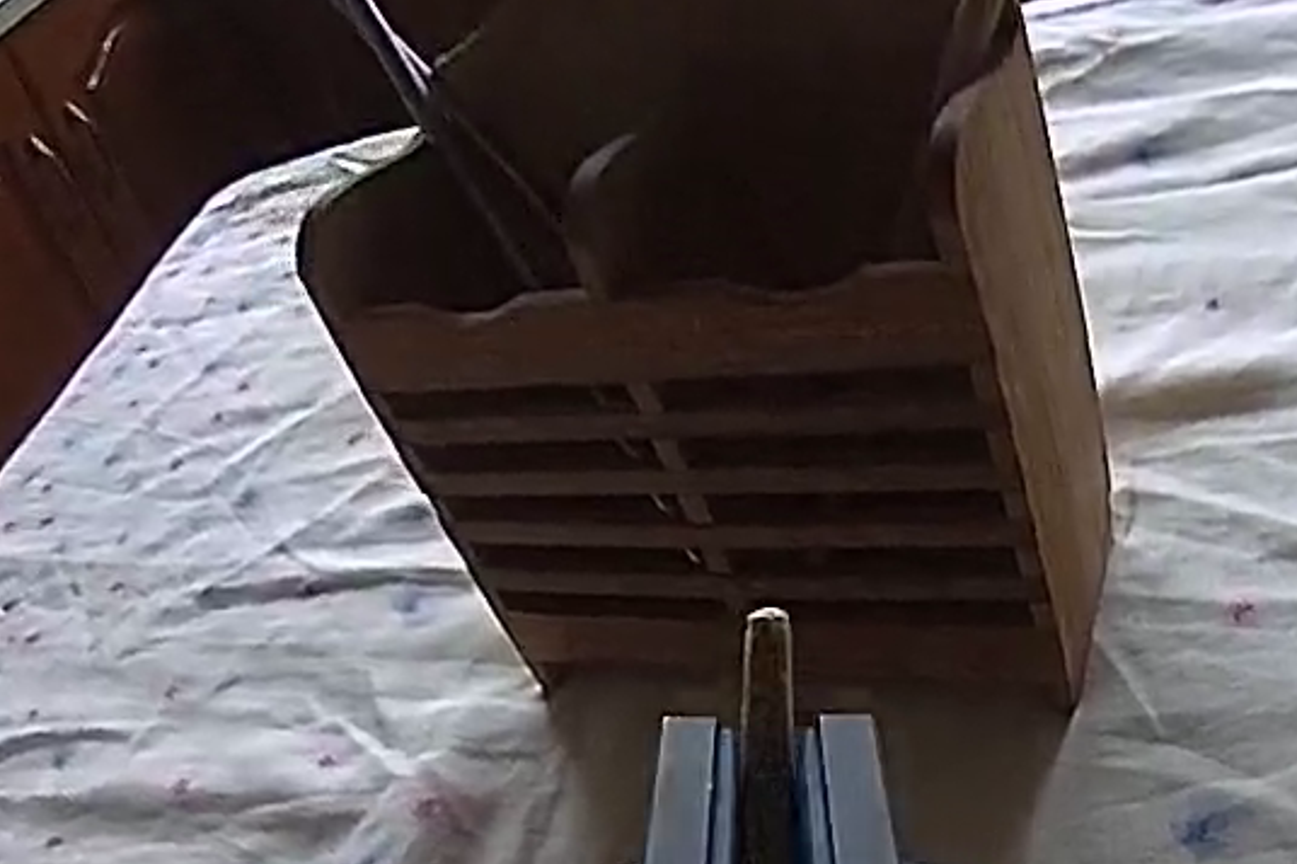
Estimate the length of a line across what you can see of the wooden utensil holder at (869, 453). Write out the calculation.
Real size ≈ 15.3 cm
Opposite edges: (425, 492), (1090, 351)
Apparent size = √((1090 − 425)² + (492 − 351)²) = 680 px
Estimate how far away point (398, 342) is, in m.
0.31
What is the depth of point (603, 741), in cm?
35.2
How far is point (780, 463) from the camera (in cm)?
30.0
